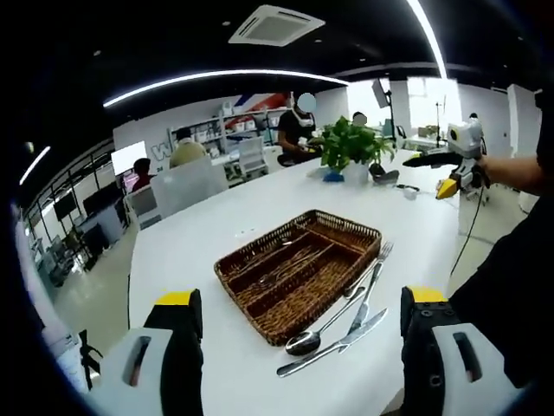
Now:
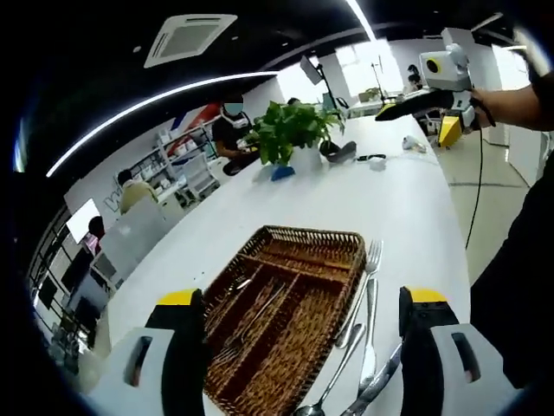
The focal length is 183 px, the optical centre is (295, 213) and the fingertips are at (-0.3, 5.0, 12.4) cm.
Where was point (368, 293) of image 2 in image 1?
[374, 271]
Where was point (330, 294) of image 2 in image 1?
[349, 263]
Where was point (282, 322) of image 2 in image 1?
[310, 273]
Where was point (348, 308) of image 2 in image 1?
[358, 276]
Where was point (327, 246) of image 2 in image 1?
[355, 235]
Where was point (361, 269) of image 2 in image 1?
[374, 255]
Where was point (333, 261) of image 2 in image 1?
[357, 246]
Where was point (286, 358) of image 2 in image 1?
[306, 295]
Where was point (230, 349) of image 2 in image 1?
[266, 281]
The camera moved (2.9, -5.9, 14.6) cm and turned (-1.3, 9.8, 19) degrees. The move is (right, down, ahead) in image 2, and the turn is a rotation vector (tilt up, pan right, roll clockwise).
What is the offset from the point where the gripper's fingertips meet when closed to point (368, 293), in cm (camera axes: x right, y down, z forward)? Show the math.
Match in image 1: (374, 271)
Lens distortion: too large to triangulate
Depth by eye: about 25.6 cm
Right of the camera: about 11.6 cm
Down from the camera: about 12.7 cm
Offset = (right, down, depth) - fingertips = (11.6, 12.7, 25.6) - (-0.3, 5.0, 12.4) = (11.9, 7.7, 13.2) cm
Would closing now pinch that exact spot? no
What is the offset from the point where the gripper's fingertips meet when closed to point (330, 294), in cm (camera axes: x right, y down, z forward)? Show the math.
Match in image 1: (349, 263)
Lens distortion: too large to triangulate
Depth by eye: about 27.5 cm
Right of the camera: about 5.7 cm
Down from the camera: about 13.2 cm
Offset = (right, down, depth) - fingertips = (5.7, 13.2, 27.5) - (-0.3, 5.0, 12.4) = (6.0, 8.2, 15.1) cm
Would closing now pinch that exact spot? no
